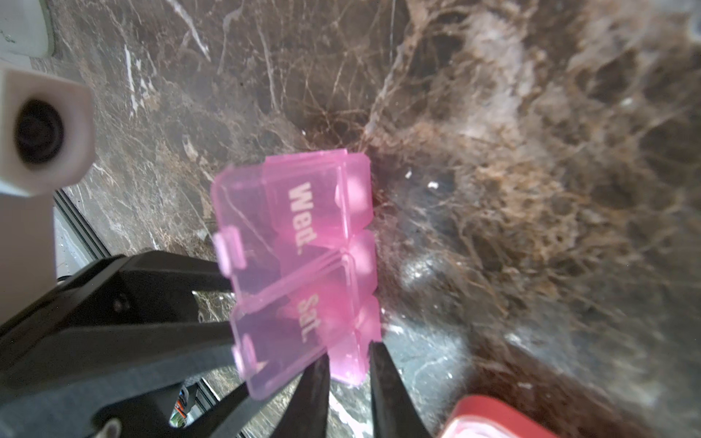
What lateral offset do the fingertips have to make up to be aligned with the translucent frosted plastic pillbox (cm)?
Left: 1.1 centimeters.

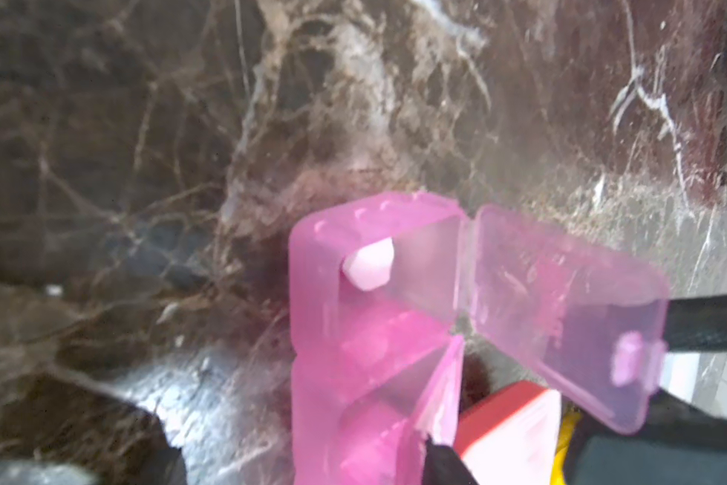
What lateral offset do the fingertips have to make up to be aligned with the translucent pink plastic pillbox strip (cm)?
Right: 2.0 centimeters.

